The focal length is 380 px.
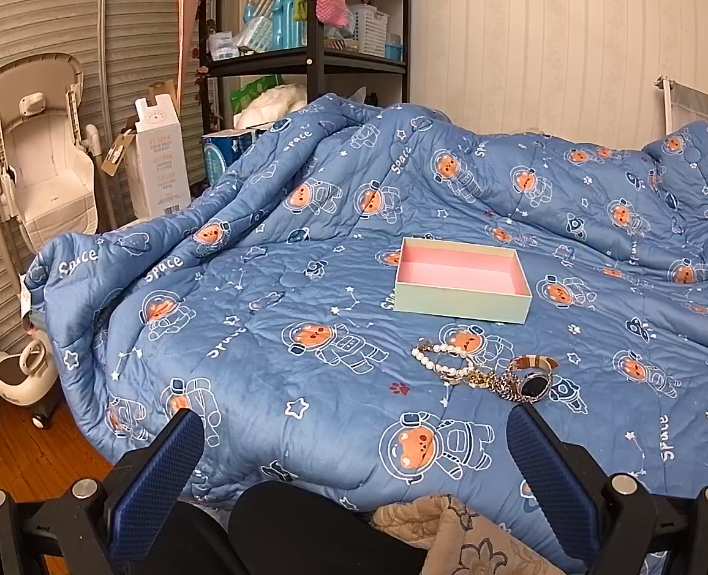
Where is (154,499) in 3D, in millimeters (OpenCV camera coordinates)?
(-51, 53, 74)

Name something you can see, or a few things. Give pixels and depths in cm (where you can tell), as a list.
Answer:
- open box [460, 292]: 50.6 cm
- pearl bracelet [441, 362]
- blue quilt [297, 390]: 39.1 cm
- watch [533, 381]: 38.2 cm
- chain [493, 381]

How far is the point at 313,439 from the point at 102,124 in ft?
5.642

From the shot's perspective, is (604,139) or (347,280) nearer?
(347,280)

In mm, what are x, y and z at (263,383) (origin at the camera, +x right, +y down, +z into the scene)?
(-101, 106, 400)

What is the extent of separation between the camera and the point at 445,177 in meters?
0.791

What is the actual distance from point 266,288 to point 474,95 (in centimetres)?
139.4

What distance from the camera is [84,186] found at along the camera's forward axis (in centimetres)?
114.4

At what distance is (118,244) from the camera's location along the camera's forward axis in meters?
0.505

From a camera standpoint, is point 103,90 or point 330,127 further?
point 103,90

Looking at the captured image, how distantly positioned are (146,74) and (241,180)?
1317 millimetres

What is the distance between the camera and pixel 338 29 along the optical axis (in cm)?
108.1

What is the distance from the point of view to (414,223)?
0.781m

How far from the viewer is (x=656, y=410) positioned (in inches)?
13.51

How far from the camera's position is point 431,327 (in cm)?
50.5

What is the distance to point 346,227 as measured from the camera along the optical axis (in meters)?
0.756

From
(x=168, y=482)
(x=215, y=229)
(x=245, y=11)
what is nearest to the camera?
(x=168, y=482)

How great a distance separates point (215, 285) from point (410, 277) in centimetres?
32.0
